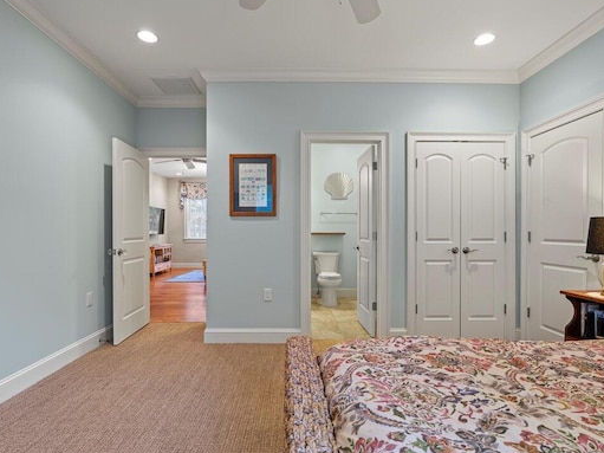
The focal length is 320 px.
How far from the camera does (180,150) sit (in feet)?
12.4

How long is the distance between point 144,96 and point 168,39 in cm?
130

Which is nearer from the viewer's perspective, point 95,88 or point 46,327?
point 46,327

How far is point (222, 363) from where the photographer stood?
2.64 meters

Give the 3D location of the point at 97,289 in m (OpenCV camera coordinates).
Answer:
(-1.95, 0.60, 3.03)

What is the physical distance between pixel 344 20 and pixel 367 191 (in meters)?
1.68

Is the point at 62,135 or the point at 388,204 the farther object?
the point at 388,204

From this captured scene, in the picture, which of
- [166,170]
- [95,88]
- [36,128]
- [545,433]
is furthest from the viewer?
[166,170]

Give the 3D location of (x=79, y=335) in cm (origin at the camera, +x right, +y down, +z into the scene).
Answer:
(-195, 95, 277)

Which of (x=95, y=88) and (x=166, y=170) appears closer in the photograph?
(x=95, y=88)

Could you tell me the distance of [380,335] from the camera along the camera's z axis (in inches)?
127

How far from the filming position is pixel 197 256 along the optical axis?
9.08 metres

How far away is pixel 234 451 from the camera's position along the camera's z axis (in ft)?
5.19

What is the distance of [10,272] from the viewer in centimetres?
207

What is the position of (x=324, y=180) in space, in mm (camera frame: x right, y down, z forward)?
(363, -761, 5439)

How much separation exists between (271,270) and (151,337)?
56.8 inches

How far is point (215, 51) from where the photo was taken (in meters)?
2.85

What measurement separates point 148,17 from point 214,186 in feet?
4.61

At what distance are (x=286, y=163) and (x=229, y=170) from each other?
56 cm

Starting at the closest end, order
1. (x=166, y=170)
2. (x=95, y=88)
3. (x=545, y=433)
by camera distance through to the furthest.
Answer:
1. (x=545, y=433)
2. (x=95, y=88)
3. (x=166, y=170)

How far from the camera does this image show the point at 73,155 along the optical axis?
2.74 metres

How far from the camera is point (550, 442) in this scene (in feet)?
2.20

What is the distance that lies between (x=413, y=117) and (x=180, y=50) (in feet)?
7.34
